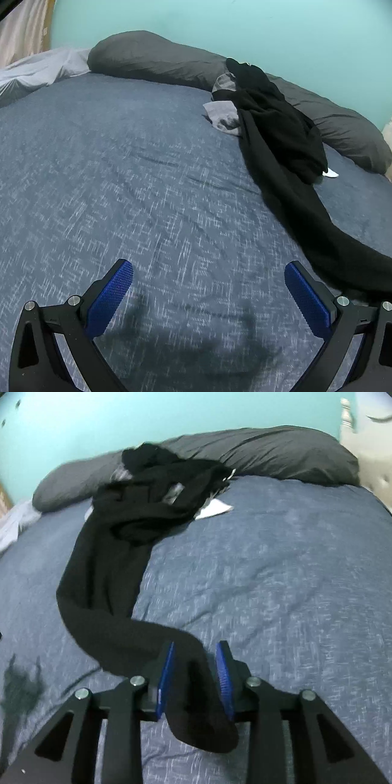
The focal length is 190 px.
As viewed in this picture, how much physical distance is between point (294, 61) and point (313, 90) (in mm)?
209

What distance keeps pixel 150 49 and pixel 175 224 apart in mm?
856

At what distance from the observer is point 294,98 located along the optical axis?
706 millimetres

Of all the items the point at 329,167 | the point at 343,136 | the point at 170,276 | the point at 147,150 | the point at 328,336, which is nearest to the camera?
the point at 328,336

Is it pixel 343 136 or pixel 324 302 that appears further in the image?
pixel 343 136

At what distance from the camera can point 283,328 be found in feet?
0.518

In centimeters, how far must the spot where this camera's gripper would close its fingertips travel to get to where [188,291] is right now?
7.1

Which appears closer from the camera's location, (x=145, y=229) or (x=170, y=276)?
(x=170, y=276)

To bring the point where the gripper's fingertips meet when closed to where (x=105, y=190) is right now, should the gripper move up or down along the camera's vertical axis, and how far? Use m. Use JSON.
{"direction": "up", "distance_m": 0.050}

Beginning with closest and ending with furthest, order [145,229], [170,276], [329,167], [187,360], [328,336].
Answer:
[328,336] → [187,360] → [170,276] → [145,229] → [329,167]

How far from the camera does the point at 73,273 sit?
0.487ft

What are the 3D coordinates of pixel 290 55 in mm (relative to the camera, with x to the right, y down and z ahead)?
(517, -816, 738)

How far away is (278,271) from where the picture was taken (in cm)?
21.1

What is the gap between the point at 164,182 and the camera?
271 mm

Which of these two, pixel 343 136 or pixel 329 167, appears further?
pixel 343 136

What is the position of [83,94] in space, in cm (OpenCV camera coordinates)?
(-38.9, -35.0, 48.8)

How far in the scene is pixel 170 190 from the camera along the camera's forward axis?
0.858 ft

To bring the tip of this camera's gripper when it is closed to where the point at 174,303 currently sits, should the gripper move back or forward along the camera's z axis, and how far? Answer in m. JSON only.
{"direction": "forward", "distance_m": 0.032}

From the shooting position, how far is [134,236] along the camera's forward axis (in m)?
0.197

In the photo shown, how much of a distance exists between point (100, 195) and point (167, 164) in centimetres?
12.1

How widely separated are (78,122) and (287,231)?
1.596ft

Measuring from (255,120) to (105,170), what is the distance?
344 millimetres

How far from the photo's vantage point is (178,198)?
0.838ft

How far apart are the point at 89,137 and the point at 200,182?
239 millimetres

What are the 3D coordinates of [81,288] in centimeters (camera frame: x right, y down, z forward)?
(-11.4, 8.8, 14.1)

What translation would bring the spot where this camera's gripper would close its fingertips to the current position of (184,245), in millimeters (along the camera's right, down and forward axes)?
(-22, 15, 79)

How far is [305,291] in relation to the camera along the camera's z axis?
0.243 ft
